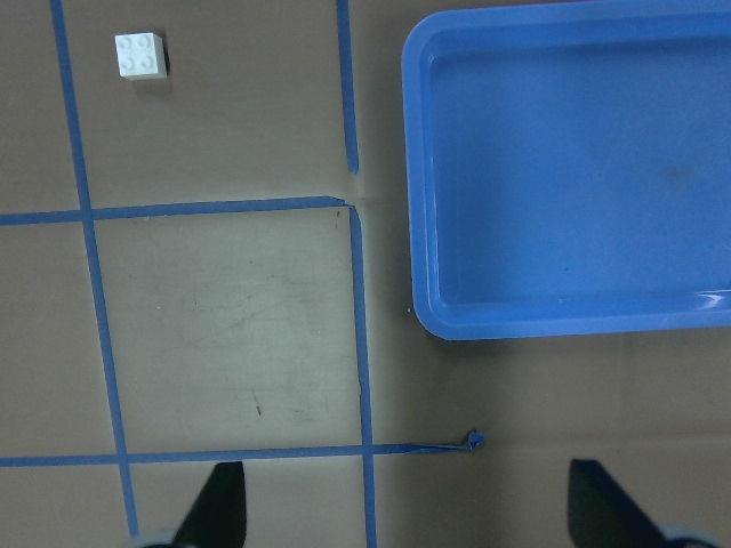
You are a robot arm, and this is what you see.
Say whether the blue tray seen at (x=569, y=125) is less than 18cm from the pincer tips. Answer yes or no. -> No
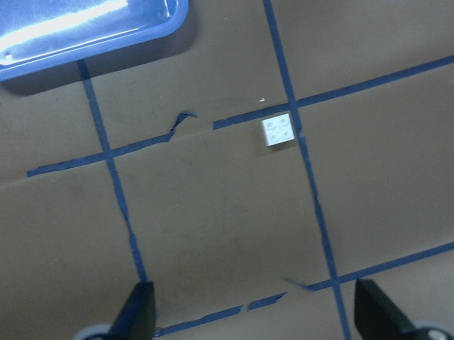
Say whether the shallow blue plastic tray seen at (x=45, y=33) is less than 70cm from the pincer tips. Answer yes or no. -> Yes
